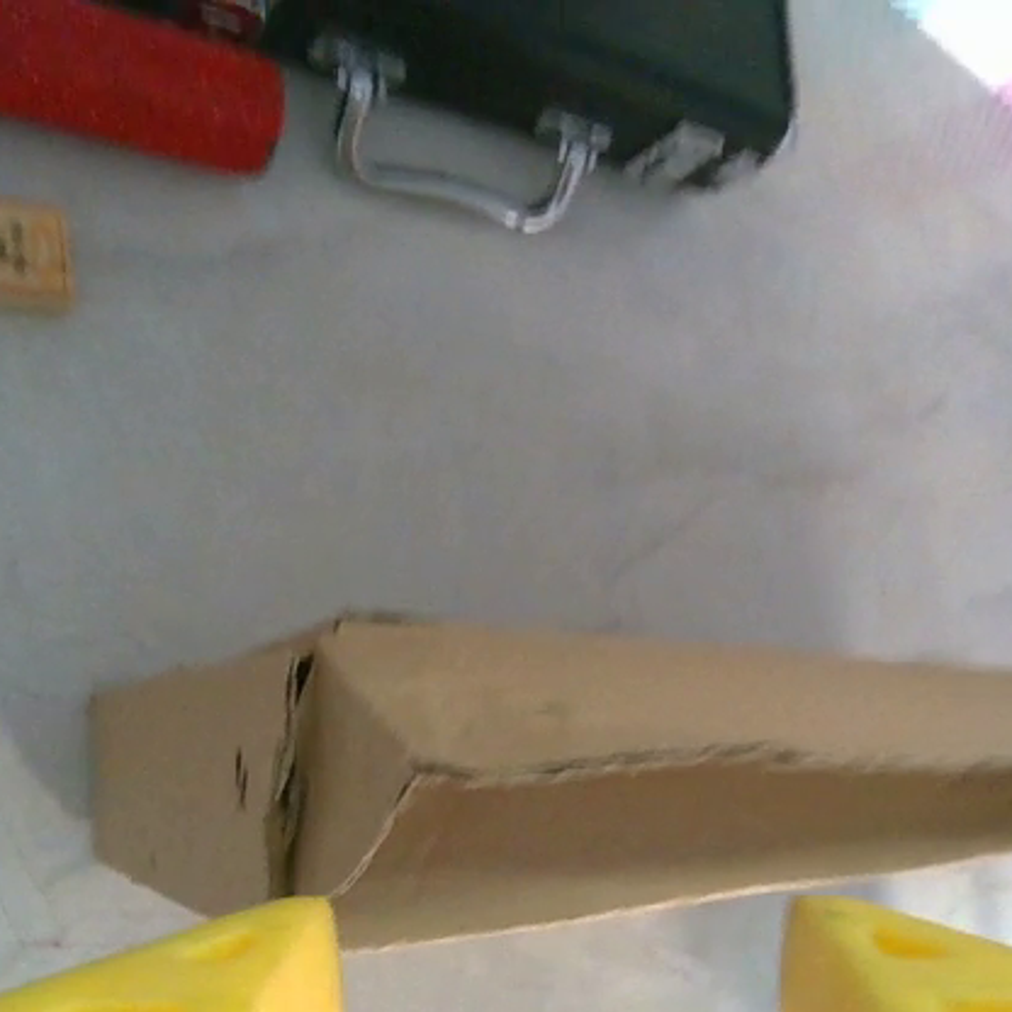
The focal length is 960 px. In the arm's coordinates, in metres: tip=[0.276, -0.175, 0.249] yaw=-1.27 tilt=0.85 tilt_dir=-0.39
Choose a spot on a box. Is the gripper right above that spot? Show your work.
Box: at (456, 779)
Where the gripper would land: (214, 852)
Error right in the picture ≈ 0.013 m
Error up in the picture ≈ 0.015 m
Picture right, in the arm's axes = (cos(yaw), sin(yaw)) = (cos(-1.27), sin(-1.27)) = (0.296, -0.955)
Picture up, in the arm's axes = (-sin(yaw), cos(yaw)) = (0.955, 0.296)
Move = error right * picture right + error up * picture up = 0.013 * (0.296, -0.955) + 0.015 * (0.955, 0.296) = (0.018, -0.008) m
Target = tip + move = (0.276, -0.175) + (0.018, -0.008) = (0.294, -0.183) m
Length of the move = sqrt(0.018^2 + (-0.008)^2) = 0.01970 m
Lined up (within 0.02 m)? 0.01970 < 0.02, so yes
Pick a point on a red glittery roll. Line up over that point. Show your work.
Red glittery roll: at (76, 66)
Where the gripper would land: (214, 852)
Error right in the picture ≈ -0.025 m
Error up in the picture ≈ 0.211 m
Picture right, in the arm's axes = (cos(yaw), sin(yaw)) = (cos(-1.27), sin(-1.27)) = (0.296, -0.955)
Picture up, in the arm's axes = (-sin(yaw), cos(yaw)) = (0.955, 0.296)
Move = error right * picture right + error up * picture up = -0.025 * (0.296, -0.955) + 0.211 * (0.955, 0.296) = (0.194, 0.086) m
Target = tip + move = (0.276, -0.175) + (0.194, 0.086) = (0.470, -0.089) m
Length of the move = sqrt(0.194^2 + 0.086^2) = 0.212 m
Lined up to begin with (within 0.02 m)? 0.212 >= 0.02, so no
